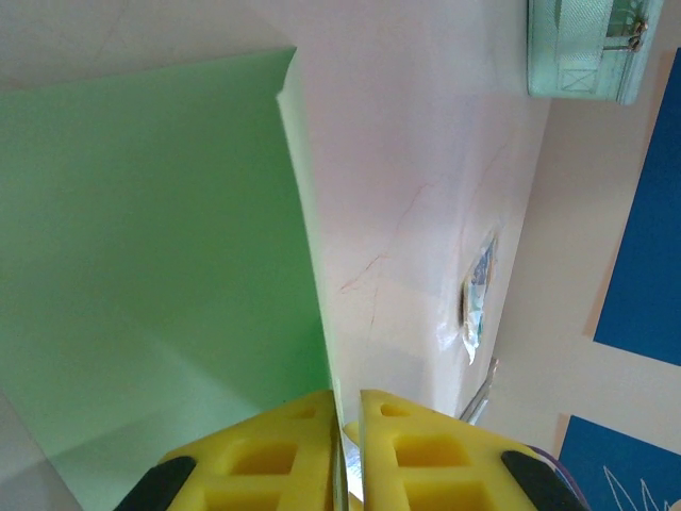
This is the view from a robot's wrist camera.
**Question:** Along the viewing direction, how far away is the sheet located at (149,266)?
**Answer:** 9.9 centimeters

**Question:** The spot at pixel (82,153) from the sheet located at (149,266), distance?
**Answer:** 2.9 centimeters

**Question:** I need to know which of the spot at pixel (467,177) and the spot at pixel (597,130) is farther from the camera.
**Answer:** the spot at pixel (597,130)

